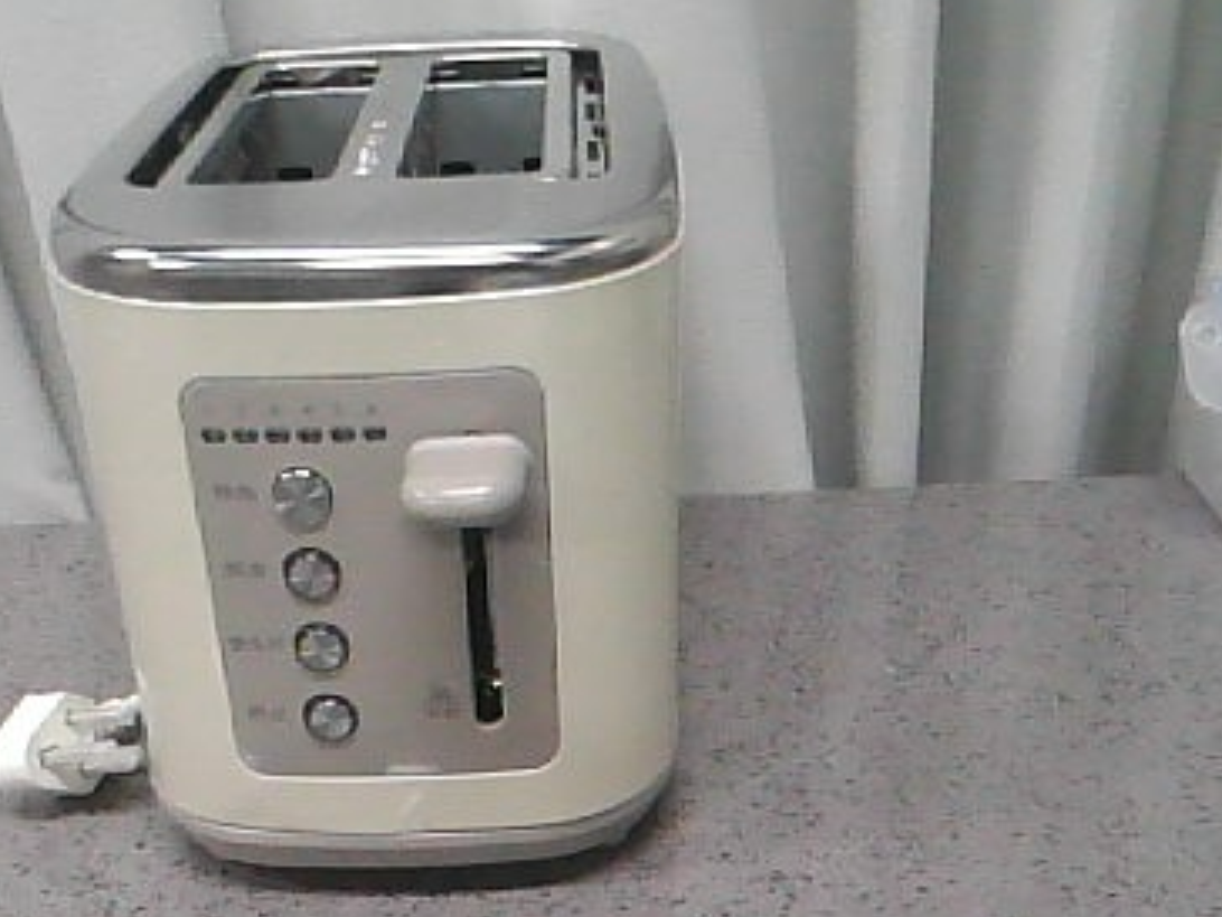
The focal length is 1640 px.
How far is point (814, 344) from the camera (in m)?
0.646
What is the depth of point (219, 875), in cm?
46.8
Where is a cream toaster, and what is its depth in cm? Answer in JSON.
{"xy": [367, 280], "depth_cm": 35.8}
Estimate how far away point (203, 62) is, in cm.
55.9
